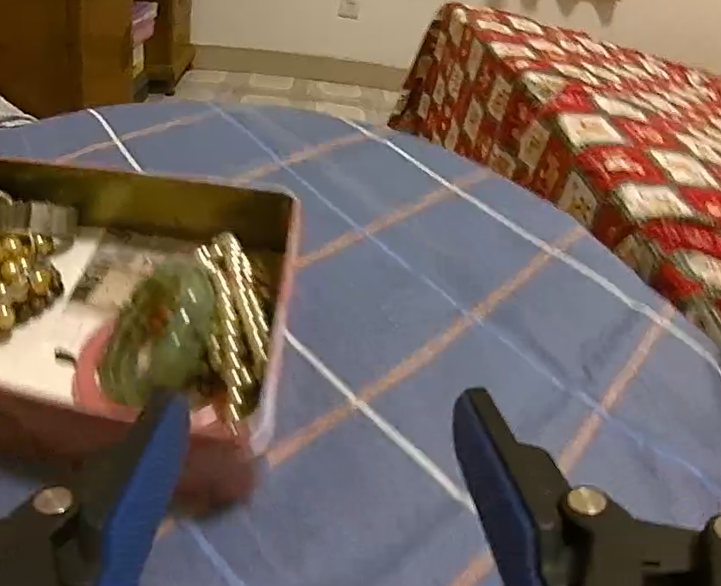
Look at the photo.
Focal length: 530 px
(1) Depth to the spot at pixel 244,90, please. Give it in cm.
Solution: It's about 201.9 centimetres away.
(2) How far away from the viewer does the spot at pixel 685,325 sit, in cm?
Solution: 29.6 centimetres or so.
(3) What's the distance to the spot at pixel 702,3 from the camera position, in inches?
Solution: The spot at pixel 702,3 sits about 75.7 inches away.
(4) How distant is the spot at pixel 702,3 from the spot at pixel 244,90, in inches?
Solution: Estimated: 90.0 inches.
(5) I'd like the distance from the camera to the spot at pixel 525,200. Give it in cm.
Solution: Estimated at 38.9 centimetres.
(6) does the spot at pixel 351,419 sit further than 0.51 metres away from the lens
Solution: No
